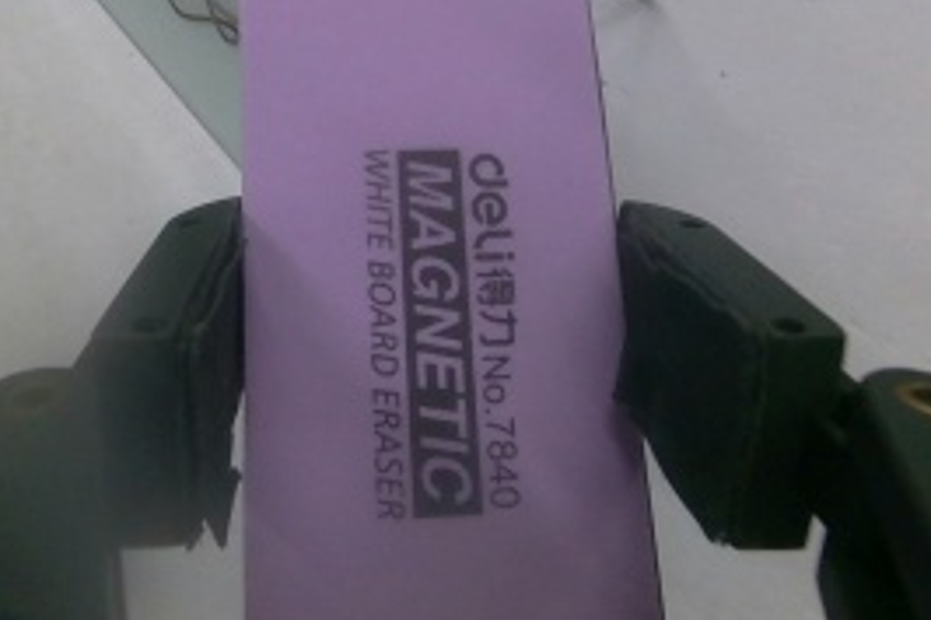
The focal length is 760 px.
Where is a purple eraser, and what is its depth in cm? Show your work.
Location: (449, 481)
Edge pixels: (247, 287), (618, 284)
Size in the image = sqrt((618 - 247)**2 + (287 - 284)**2) = 371 px
True size ~ 4.1 cm
Distance from the camera = focal length * true size / size in the image = 760 * 4.1 / 371 = 8.4 cm
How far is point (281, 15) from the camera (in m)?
0.09
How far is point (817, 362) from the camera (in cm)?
6.5
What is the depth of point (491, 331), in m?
0.08
